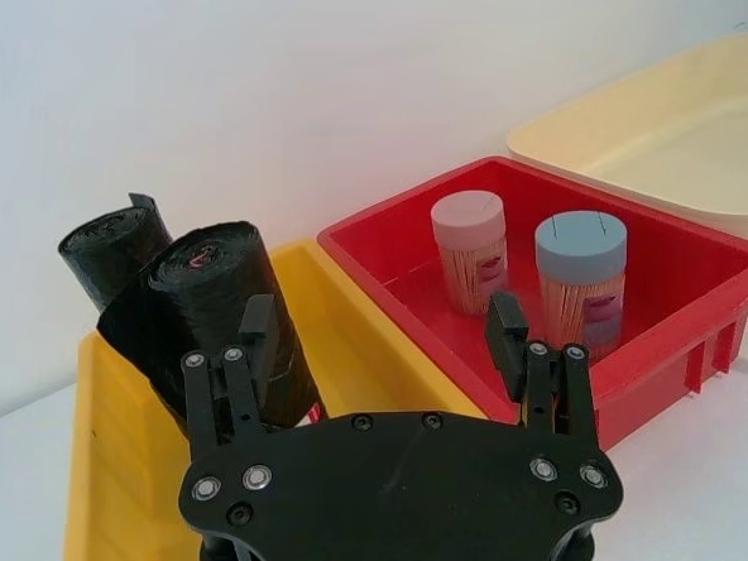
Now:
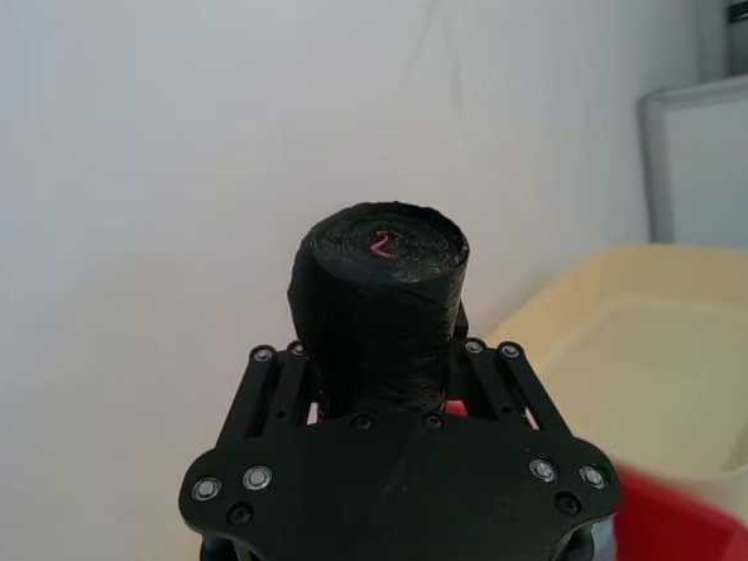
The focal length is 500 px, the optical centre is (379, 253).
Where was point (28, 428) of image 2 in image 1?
[98, 140]
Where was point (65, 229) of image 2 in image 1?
out of view
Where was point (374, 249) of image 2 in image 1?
moved
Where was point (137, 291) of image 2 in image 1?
[183, 22]
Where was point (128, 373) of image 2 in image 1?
[180, 105]
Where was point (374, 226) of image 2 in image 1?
moved
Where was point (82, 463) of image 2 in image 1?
[146, 181]
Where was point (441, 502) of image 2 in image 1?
on the gripper
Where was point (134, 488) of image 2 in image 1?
[192, 213]
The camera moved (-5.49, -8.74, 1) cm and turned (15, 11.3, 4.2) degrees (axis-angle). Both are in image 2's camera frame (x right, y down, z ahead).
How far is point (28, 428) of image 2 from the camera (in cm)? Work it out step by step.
Match in image 1: (98, 140)
Lens distortion: small
Without the rotation = (98, 140) rotated by (-15, -11.3, -4.2) degrees = (-46, 294)
Disparity in y = 294 - 428 = -134 px
Pixels from centre = 294 - 253 = 41 px
Depth = (focal length * move down - pixels from centre * move ahead) / disparity = (500 * (-8.74) - 41 * 1) / (-134) = (-4370 - 41) / (-134) = -4411 / (-134) = 32.9 cm
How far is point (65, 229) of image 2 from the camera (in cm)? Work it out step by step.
Match in image 1: out of view, so can't triangulate
Depth by eye ≈ 31.1 cm
